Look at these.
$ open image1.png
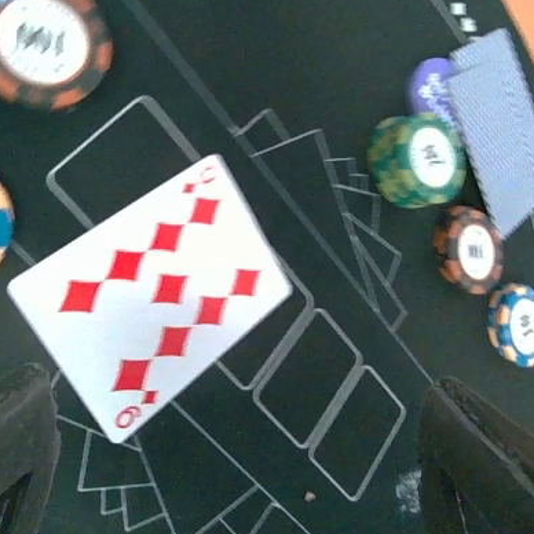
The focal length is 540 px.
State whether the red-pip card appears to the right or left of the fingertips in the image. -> left
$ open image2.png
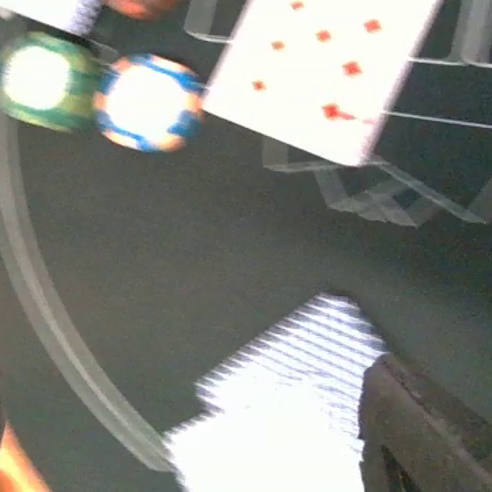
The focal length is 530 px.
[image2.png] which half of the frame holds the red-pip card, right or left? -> right
